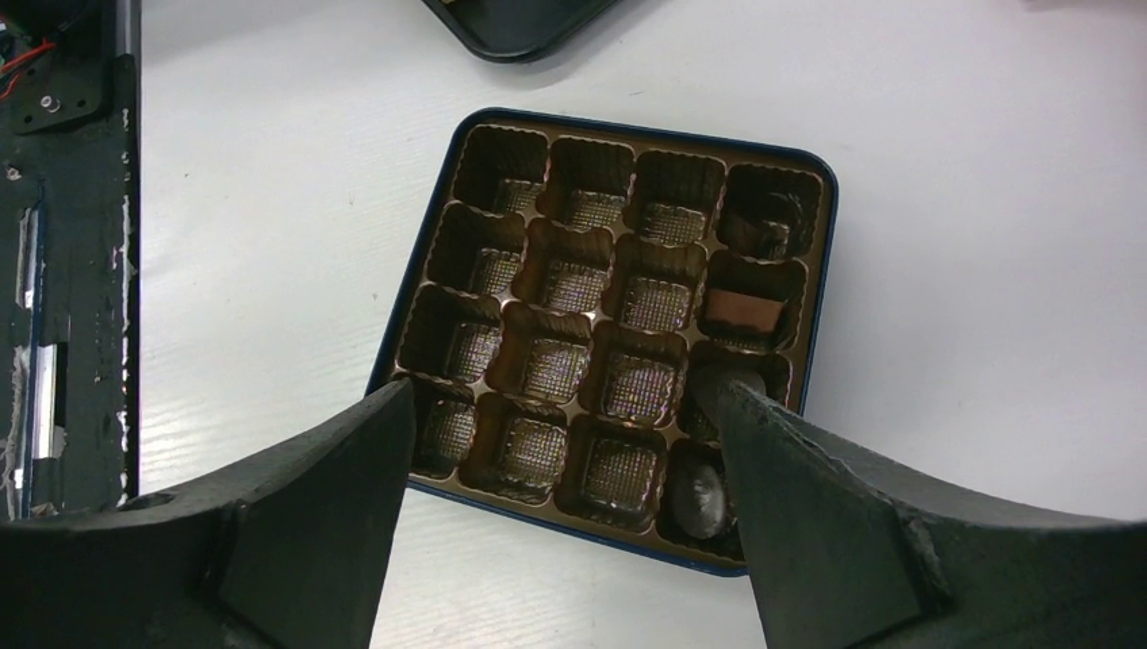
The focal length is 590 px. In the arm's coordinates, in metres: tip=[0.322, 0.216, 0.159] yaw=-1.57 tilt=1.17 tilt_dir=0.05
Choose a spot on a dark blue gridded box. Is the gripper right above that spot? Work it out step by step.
Dark blue gridded box: at (555, 183)
Going straight down, the gripper lands at: (601, 441)
Gap right in the image ≈ -0.020 m
Gap up in the image ≈ 0.128 m
Image right, in the arm's axes = (cos(yaw), sin(yaw)) = (cos(-1.57), sin(-1.57)) = (0.001, -1.000)
Image up, in the arm's axes = (-sin(yaw), cos(yaw)) = (1.000, 0.001)
Move = gap right × image right + gap up × image up = -0.020 × (0.001, -1.000) + 0.128 × (1.000, 0.001) = (0.128, 0.020) m
New position = tip + move = (0.322, 0.216) + (0.128, 0.020) = (0.450, 0.236) m
Distance to move = √(0.128² + 0.020²) = 0.130 m
Lined up (within 0.02 m)? 0.130 ≥ 0.02, so no
